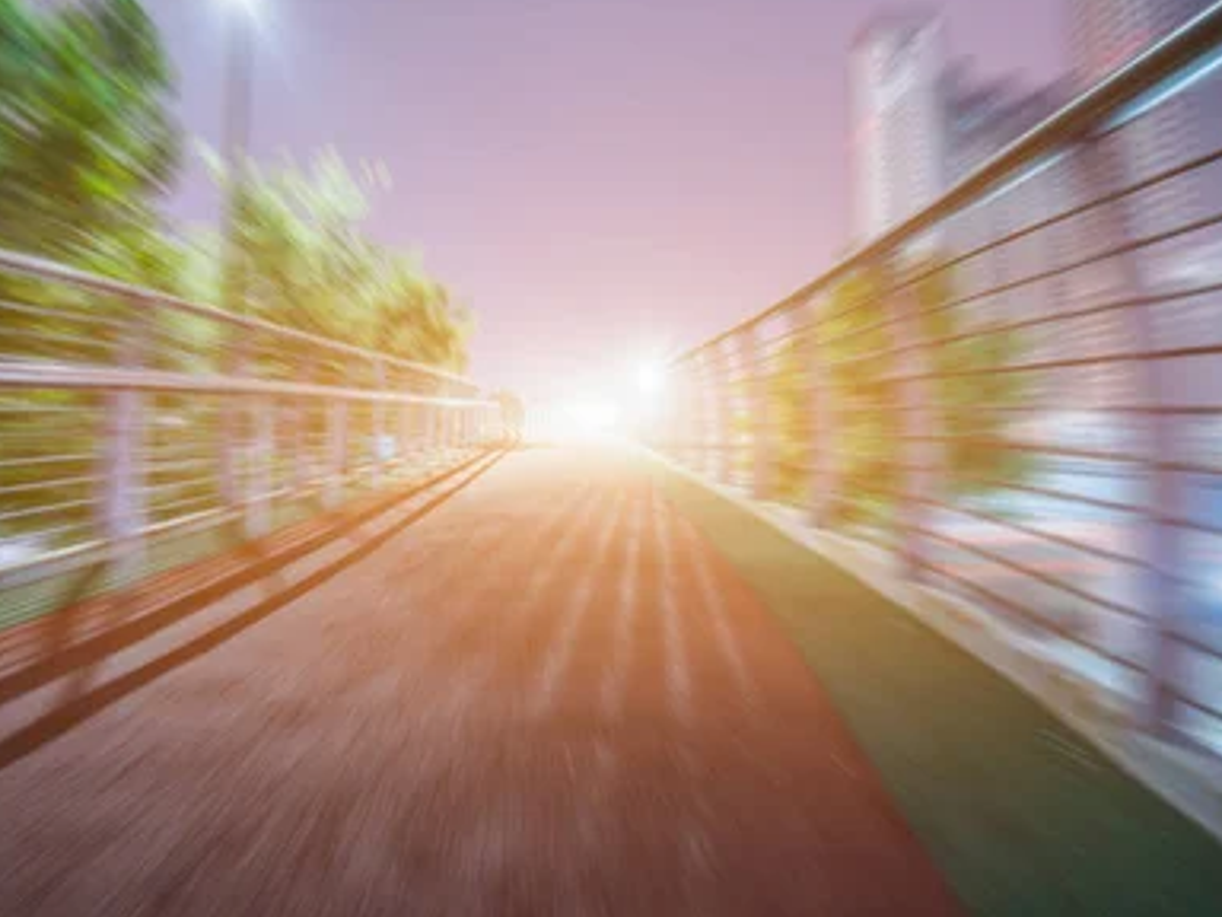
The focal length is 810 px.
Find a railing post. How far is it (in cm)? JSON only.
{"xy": [1156, 460], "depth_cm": 152.6}
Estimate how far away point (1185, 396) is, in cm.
151.9
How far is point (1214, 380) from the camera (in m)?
1.514
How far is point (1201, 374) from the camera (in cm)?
151.1
